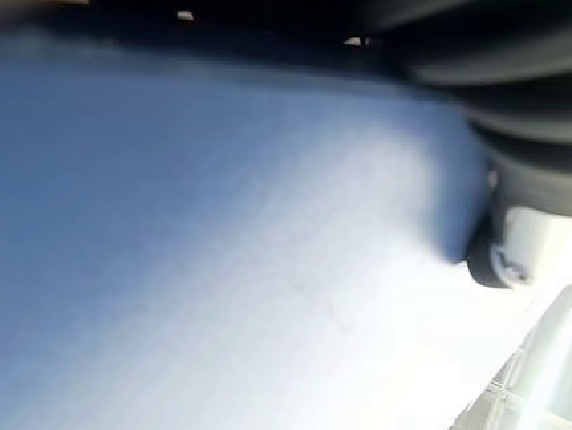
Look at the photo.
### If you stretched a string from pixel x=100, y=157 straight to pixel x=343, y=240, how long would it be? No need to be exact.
roughly 0.06 m

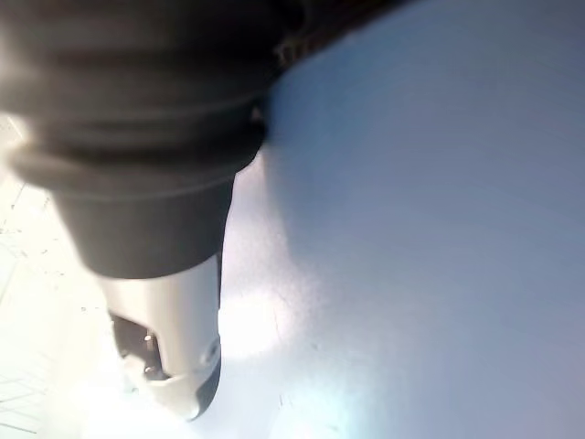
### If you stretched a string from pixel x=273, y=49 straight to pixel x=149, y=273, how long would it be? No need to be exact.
roughly 0.07 m

